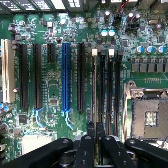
Please tell me the depth of the ram at [94, 87] as seen from the camera. [cm] Return JSON.
=> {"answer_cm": 18.8}
distance camera the motherboard at [53, 75]
[cm] Return JSON.
=> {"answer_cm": 19.3}
Find the distance between the bare processor socket at [153, 115] and the motherboard at [53, 75]. [cm] Return JSON.
=> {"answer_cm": 14.7}
How long would a straight line from the ram at [94, 87] to the spot at pixel [132, 43] be? [cm] Return JSON.
=> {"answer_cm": 7.7}
Not the pixel distance, the real one: how far is the spot at pixel [159, 28] from the spot at pixel [131, 99]? [cm] Return JSON.
=> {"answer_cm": 9.6}
In this picture, how far from the camera is the spot at pixel [131, 99]? [cm] Return JSON.
=> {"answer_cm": 18.6}
